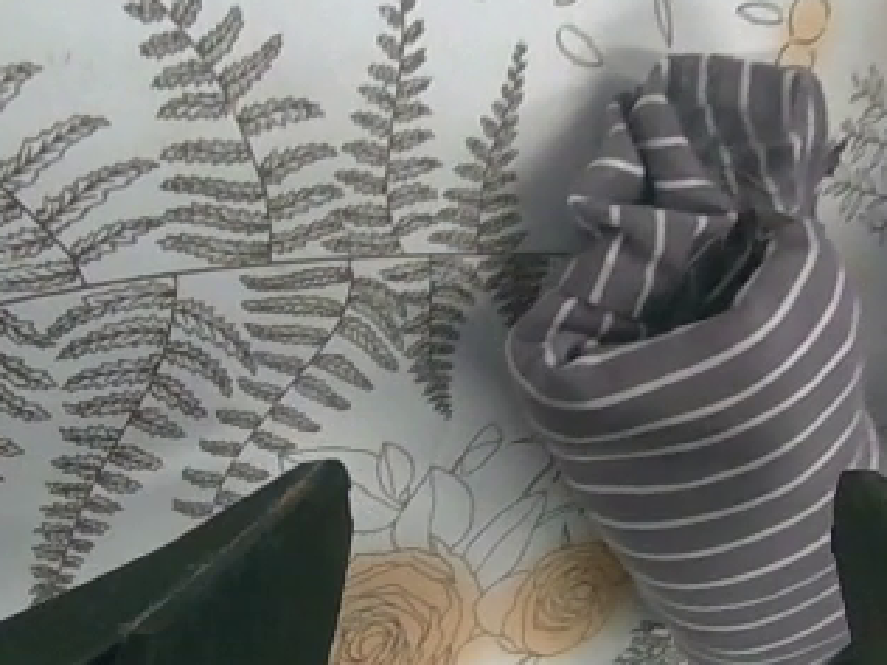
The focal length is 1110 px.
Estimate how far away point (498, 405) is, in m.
0.189
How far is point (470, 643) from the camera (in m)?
0.209
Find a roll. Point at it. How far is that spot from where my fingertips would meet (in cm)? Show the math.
Where the fingertips would meet: pixel (588, 494), depth: about 14.9 cm
Roll: pixel (694, 383), depth: about 15.3 cm
Ahead = object depth - fingertip depth = 15.3 - 14.9 = 0.4 cm
Right of the fingertips: about 1.5 cm
Down from the fingertips: about -1.5 cm
Distance = sqrt(ahead^2 + right^2 + down^2) = sqrt(0.4^2 + 1.5^2 + (-1.5)^2) = 2.2 cm
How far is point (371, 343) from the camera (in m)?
0.171
